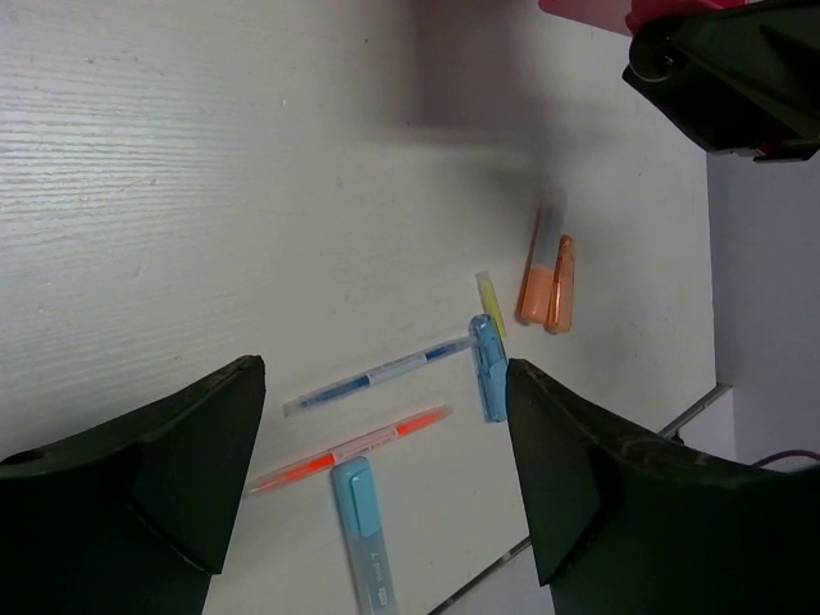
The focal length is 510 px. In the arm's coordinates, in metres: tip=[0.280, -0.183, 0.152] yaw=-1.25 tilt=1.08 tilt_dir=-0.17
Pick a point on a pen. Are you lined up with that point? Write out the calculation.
Pen: pixel (346, 387)
Spot straight below the gripper: (210, 346)
Gap right in the picture ≈ 0.083 m
Gap up in the picture ≈ -0.027 m
Picture right, in the arm's axes = (cos(yaw), sin(yaw)) = (cos(-1.25), sin(-1.25)) = (0.315, -0.949)
Picture up, in the arm's axes = (-sin(yaw), cos(yaw)) = (0.949, 0.315)
Move = gap right × picture right + gap up × picture up = 0.083 × (0.315, -0.949) + (-0.027) × (0.949, 0.315) = (0.001, -0.087) m
Goal = tip + move = (0.280, -0.183) + (0.001, -0.087) = (0.281, -0.270) m
Length of the move = √(0.001² + (-0.087)²) = 0.087 m
Lined up (within 0.02 m)? 0.087 ≥ 0.02, so no
